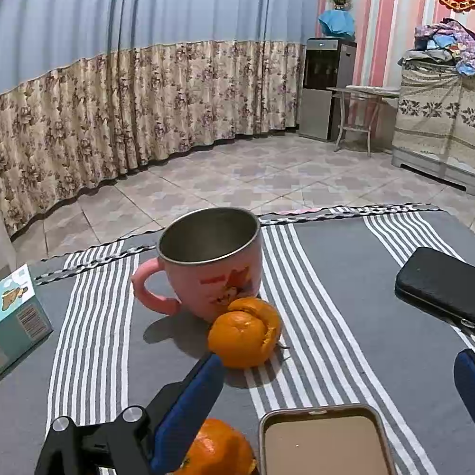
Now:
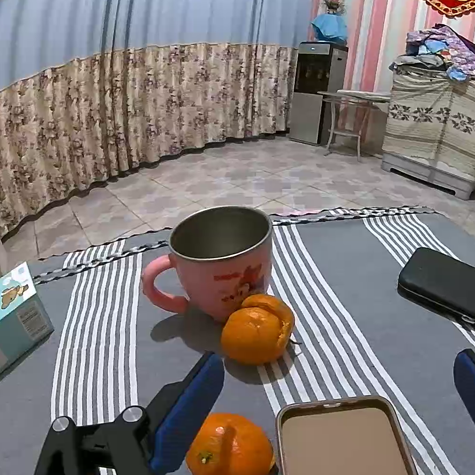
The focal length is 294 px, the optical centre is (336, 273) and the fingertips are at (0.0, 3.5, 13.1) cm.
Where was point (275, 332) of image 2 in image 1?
[260, 337]
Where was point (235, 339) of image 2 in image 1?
[220, 343]
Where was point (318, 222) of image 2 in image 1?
[316, 221]
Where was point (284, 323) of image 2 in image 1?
[269, 328]
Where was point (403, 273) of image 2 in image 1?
[401, 273]
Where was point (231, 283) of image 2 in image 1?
[217, 286]
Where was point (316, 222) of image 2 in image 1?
[314, 221]
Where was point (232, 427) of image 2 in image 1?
[210, 432]
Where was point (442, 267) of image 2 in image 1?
[443, 267]
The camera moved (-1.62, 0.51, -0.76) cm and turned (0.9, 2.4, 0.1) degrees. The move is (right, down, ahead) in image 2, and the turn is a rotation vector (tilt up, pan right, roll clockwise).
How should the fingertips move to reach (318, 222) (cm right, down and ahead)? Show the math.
Same point in image 1: (316, 221)
Lens distortion: small
Without the rotation = (316, 221) rotated by (-0.9, -2.4, -0.1) degrees = (304, 226)
Shift in x = 304 - 318 = -14 px
Pixels from centre = 304 - 336 = -32 px
Depth = (focal length * move right - pixels from centre * move ahead) / shift = (294 * (-1.62) - (-32) * (-0.76)) / (-14) = (-476.28 - 24.32) / (-14) = -500.6 / (-14) = 35.8 cm
Right of the camera = (x - centre x) * depth / focal length = (318 - 336) * 35.8 / 294 = -2.2 cm
Down from the camera = (y - centre y) * depth / focal length = (222 - 273) * 35.8 / 294 = -6.2 cm
Offset = (right, down, depth) - fingertips = (-2.2, -6.2, 35.8) - (0.0, 3.5, 13.1) = (-2.2, -9.7, 22.7) cm
Would the fingertips close on that exact spot? no
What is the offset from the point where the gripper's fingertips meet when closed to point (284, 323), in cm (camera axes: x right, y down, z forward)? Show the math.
Same point in image 1: (269, 328)
Lens distortion: small
Without the rotation = (269, 328) rotated by (-0.9, -2.4, -0.1) degrees = (256, 334)
Shift in x = 256 - 284 = -28 px
Pixels from centre = 256 - 336 = -80 px
Depth = (focal length * move right - pixels from centre * move ahead) / shift = (294 * (-1.62) - (-80) * (-0.76)) / (-28) = (-476.28 - 60.8) / (-28) = -537.08 / (-28) = 19.2 cm
Right of the camera ~ -3.5 cm
Down from the camera ~ 3.4 cm
Offset = (right, down, depth) - fingertips = (-3.5, 3.4, 19.2) - (0.0, 3.5, 13.1) = (-3.5, -0.1, 6.1) cm
Would the fingertips close on that exact spot? no
